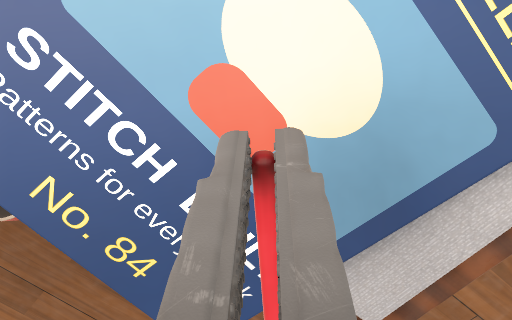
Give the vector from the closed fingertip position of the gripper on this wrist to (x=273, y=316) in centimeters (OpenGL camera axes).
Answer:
(0.6, -7.8, -3.2)

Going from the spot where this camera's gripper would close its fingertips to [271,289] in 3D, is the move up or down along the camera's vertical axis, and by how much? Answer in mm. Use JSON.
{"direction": "down", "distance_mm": 63}

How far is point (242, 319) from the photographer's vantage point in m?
0.32

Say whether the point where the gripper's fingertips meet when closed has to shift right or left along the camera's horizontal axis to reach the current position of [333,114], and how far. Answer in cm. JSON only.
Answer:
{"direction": "right", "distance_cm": 4.1}

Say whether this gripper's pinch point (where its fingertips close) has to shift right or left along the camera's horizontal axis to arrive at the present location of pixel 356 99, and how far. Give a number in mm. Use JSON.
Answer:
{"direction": "right", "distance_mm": 53}

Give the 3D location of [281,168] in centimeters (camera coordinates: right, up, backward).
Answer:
(0.8, -0.3, -13.4)

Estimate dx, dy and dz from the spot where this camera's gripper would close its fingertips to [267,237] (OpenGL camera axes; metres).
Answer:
(0.002, -0.037, -0.011)

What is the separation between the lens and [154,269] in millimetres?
301

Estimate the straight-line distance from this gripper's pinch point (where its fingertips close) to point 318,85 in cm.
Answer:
8.2

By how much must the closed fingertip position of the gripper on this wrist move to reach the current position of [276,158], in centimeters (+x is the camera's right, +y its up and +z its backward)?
(0.4, -0.4, 2.7)

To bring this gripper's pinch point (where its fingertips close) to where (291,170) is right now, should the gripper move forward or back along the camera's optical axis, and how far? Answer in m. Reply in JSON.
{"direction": "back", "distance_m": 0.038}

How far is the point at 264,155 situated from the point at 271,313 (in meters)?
0.08

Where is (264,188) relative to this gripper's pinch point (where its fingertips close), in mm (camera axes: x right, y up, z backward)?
(1, -16, 0)

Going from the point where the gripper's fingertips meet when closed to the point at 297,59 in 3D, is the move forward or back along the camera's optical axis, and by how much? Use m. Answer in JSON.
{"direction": "forward", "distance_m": 0.060}

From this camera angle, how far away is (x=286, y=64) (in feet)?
0.75

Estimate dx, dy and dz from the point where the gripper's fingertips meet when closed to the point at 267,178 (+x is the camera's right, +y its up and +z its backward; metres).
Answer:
(0.002, -0.012, 0.002)

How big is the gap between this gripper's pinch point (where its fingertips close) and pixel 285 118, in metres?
0.08

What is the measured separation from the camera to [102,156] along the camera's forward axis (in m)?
0.26
